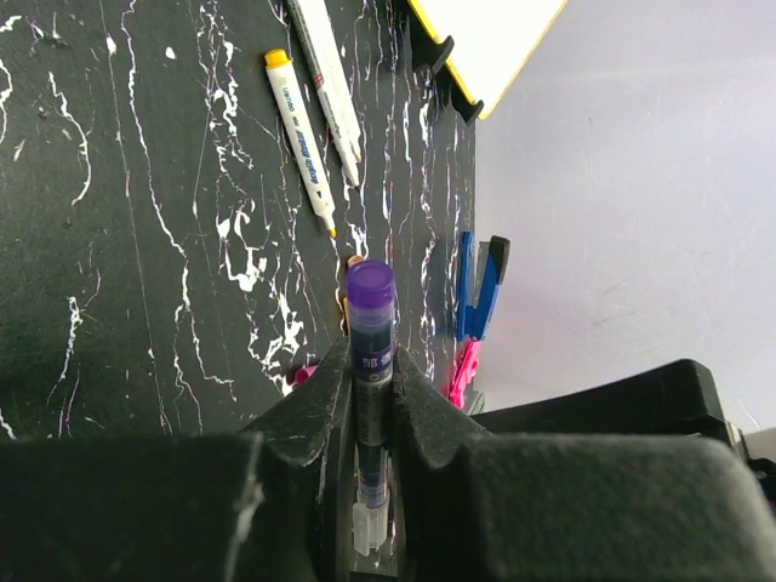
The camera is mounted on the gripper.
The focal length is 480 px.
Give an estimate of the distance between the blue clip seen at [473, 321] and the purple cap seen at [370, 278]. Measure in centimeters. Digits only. 56.4
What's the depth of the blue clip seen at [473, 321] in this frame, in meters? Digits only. 0.652
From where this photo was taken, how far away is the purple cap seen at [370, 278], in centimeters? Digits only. 10.5
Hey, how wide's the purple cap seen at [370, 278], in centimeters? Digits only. 1.0
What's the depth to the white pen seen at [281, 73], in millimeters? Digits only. 239
